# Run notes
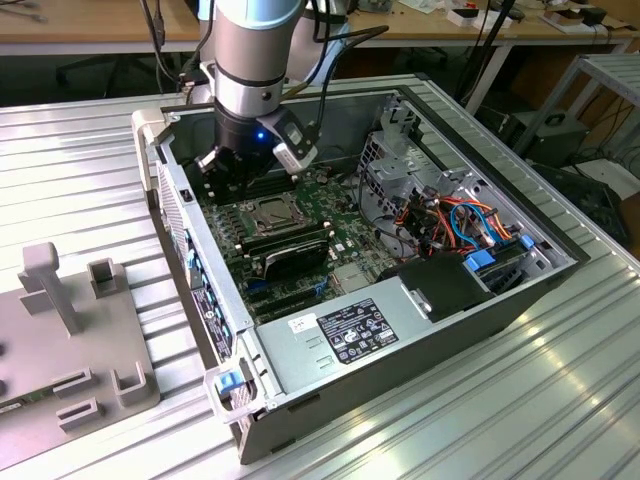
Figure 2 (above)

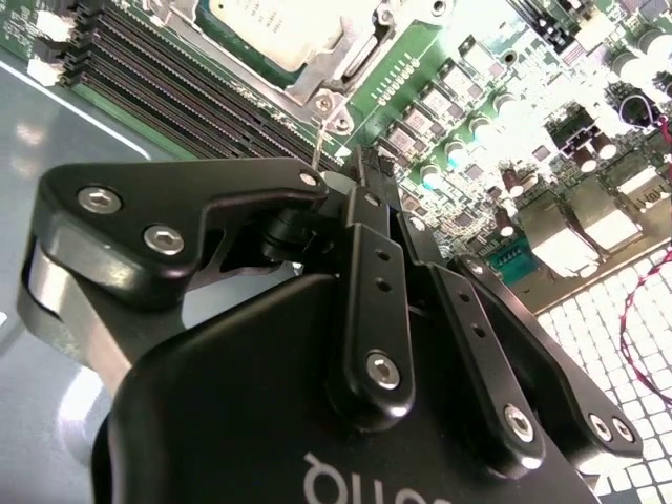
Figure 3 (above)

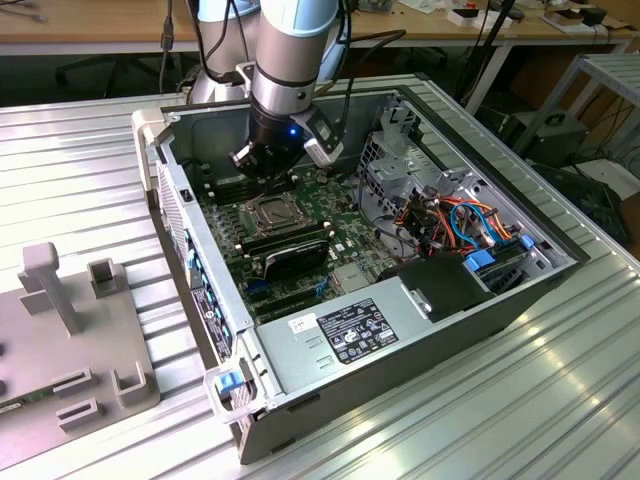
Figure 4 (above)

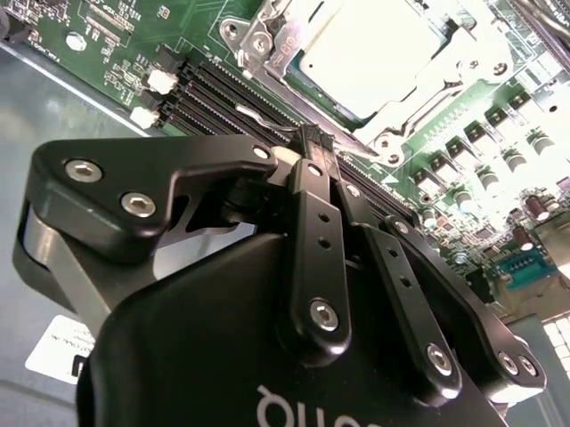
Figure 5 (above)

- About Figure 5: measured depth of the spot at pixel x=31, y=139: 137 mm
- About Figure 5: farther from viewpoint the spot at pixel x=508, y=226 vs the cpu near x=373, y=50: the spot at pixel x=508, y=226
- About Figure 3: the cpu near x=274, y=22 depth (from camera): 149 mm
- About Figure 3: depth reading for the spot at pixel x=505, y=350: 110 mm
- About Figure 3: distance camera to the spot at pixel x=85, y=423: 121 mm
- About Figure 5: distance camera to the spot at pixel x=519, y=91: 148 mm
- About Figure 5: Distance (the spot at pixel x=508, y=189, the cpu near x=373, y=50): 105 mm
